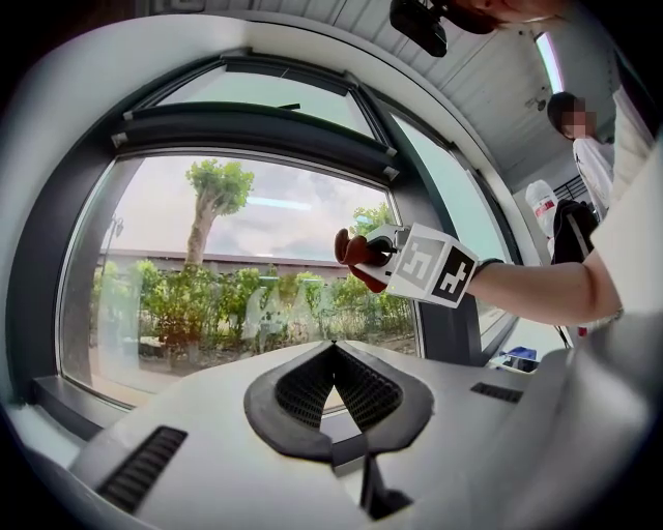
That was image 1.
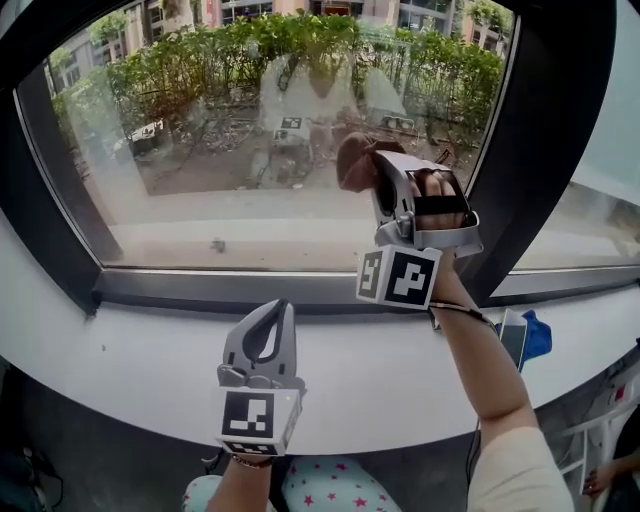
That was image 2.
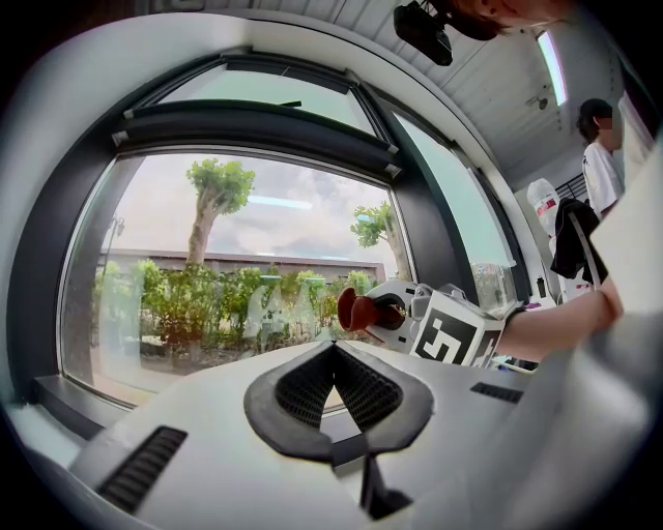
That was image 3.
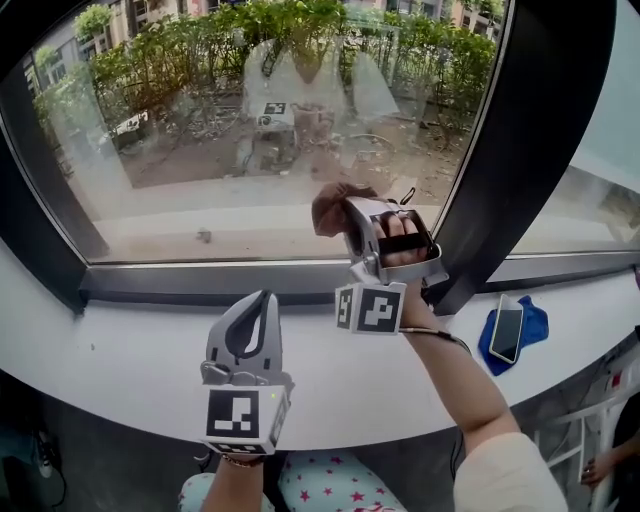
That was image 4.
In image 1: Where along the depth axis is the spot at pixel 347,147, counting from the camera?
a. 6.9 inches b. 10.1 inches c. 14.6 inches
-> c.
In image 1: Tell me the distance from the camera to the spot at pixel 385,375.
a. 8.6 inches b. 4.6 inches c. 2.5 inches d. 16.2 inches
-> c.
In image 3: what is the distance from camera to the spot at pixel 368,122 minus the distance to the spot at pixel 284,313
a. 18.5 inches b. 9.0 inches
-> b.
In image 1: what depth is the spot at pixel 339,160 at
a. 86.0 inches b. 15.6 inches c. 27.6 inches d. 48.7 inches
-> b.
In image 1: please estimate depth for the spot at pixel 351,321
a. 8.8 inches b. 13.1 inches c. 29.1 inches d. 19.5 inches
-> b.
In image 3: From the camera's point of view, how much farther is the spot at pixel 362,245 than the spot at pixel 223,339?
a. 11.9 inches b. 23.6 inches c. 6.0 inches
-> c.
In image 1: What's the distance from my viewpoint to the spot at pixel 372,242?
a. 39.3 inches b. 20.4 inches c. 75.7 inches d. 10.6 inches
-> d.
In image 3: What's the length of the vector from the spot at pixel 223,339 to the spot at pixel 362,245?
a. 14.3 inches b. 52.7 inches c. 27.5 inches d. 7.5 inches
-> a.
